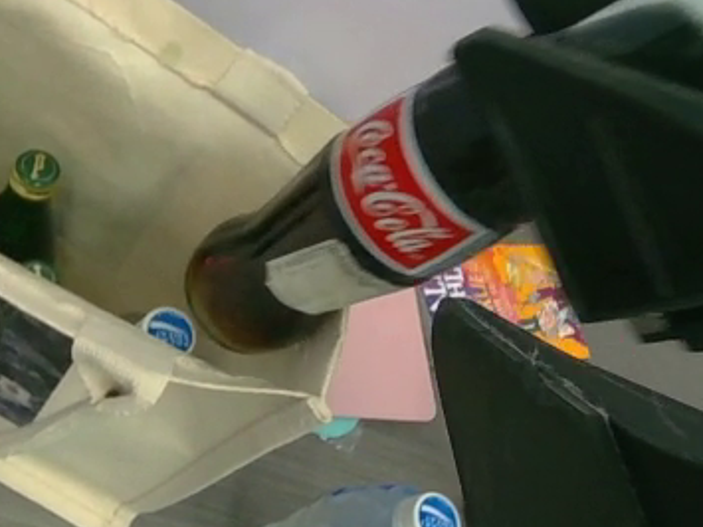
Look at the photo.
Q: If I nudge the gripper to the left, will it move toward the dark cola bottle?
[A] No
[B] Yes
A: [A] No
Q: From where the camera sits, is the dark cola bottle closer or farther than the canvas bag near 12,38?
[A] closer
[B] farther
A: [A] closer
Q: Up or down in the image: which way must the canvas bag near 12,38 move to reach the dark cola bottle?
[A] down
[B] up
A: [A] down
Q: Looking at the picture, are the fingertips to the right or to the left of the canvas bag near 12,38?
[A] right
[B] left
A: [A] right
